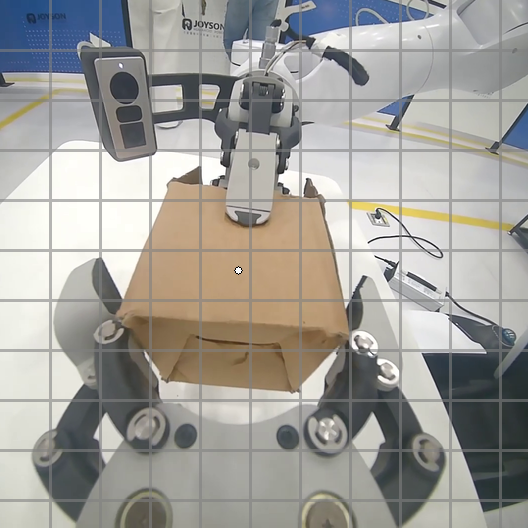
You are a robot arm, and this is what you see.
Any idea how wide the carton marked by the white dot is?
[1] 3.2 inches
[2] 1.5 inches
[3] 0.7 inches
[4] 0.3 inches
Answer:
1
